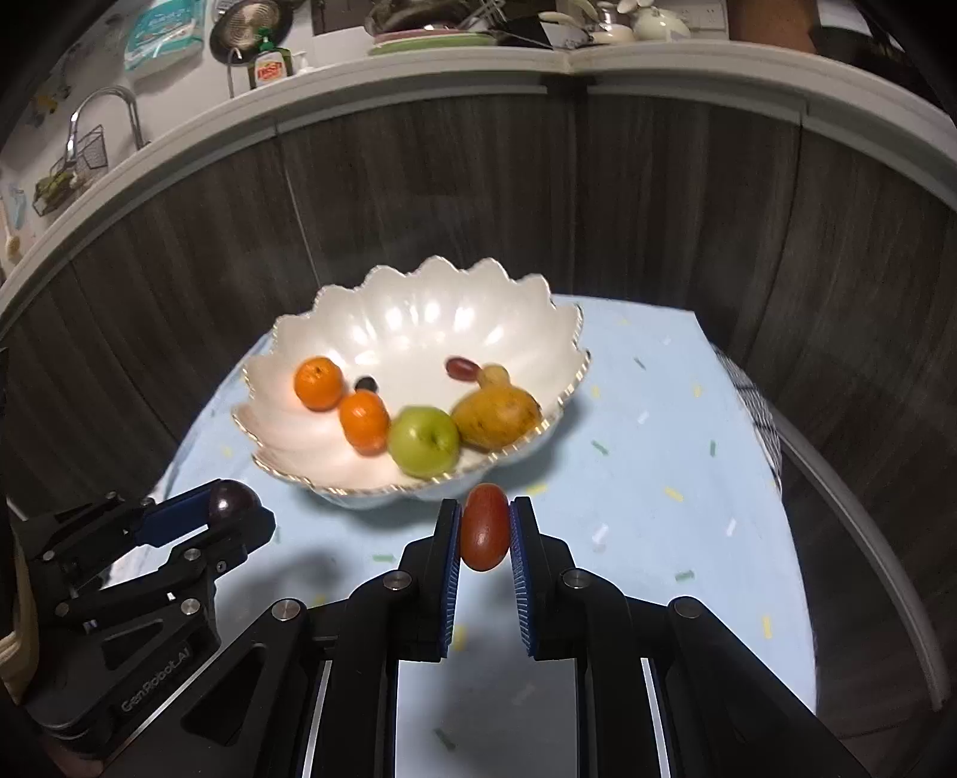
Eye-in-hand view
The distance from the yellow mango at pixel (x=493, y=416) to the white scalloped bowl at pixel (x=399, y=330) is 18.9 cm.
